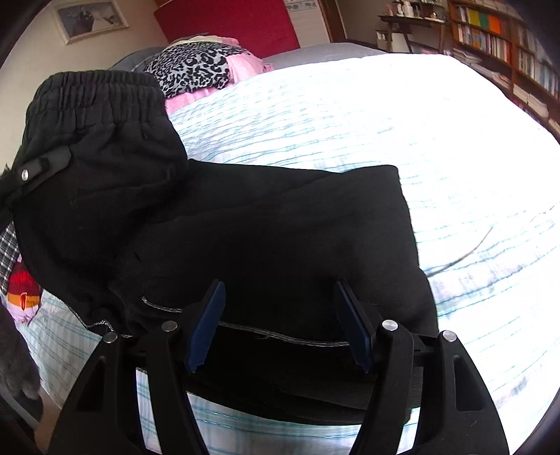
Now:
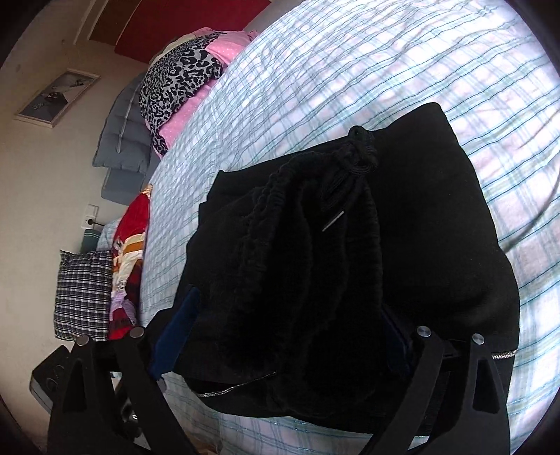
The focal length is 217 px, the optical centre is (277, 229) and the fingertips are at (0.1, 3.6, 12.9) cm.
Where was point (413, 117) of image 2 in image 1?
[372, 169]
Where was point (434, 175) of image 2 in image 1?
[377, 210]
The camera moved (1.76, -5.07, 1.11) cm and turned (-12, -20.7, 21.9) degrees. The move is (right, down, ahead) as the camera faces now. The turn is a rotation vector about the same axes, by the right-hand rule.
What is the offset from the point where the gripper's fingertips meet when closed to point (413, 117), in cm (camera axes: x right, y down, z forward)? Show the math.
Match in image 1: (372, 169)
Lens distortion: too large to triangulate
Depth by eye ~ 12.0 cm
Right of the camera ~ 9.9 cm
Down from the camera ~ -8.3 cm
Offset = (right, down, depth) - fingertips = (9.9, -8.3, 12.0) - (0.1, 3.6, 12.9) = (9.8, -11.9, -0.9) cm
Would closing now pinch that exact spot? no
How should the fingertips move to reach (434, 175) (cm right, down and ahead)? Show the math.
Match in image 1: (377, 210)
Lens distortion: large, but it mostly cancels out here
With the camera's turn undone = (377, 210) rotated by (12, 20.7, -21.9) degrees = (476, 81)
Parallax in y = 81 - 175 = -94 px
Pixels from centre = 81 - 229 = -148 px
Depth = (focal length * move down - pixels from centre * move ahead) / parallax = (217 * (-5.07) - (-148) * 1.11) / (-94) = (-1100.19 - (-164.28)) / (-94) = -935.91 / (-94) = 10.0 cm
Right of the camera ~ 9.2 cm
Down from the camera ~ -3.2 cm
Offset = (right, down, depth) - fingertips = (9.2, -3.2, 10.0) - (0.1, 3.6, 12.9) = (9.1, -6.8, -2.9) cm
Would closing now pinch that exact spot? no
